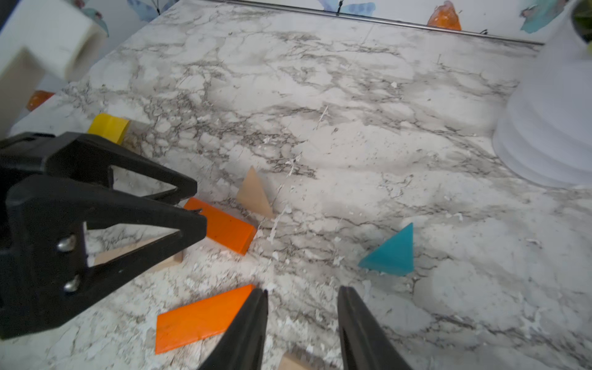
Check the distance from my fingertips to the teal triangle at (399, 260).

11.1 cm.

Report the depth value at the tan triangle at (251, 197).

21.4 cm.

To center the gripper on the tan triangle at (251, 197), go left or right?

Left.

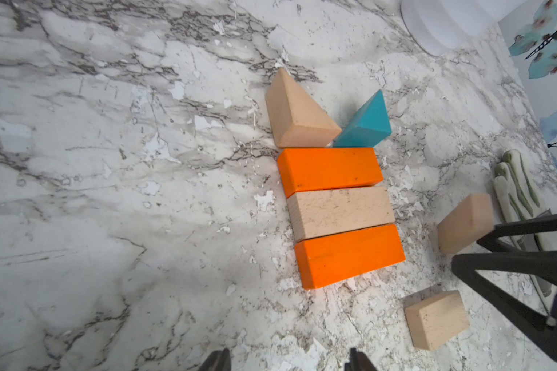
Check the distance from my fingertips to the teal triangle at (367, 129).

16.1 cm.

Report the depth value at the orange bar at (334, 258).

16.1 cm.

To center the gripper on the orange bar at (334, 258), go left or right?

Right.

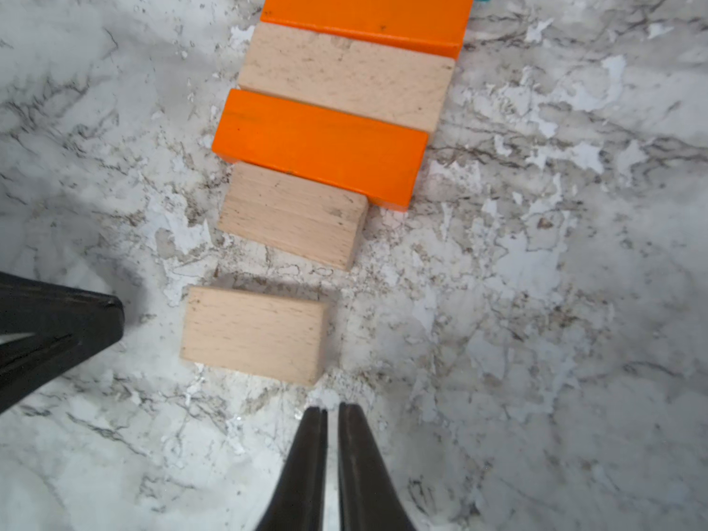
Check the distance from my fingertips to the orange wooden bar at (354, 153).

9.1 cm.

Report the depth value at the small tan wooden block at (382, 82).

12.7 cm.

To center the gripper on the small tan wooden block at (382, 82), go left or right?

Right.

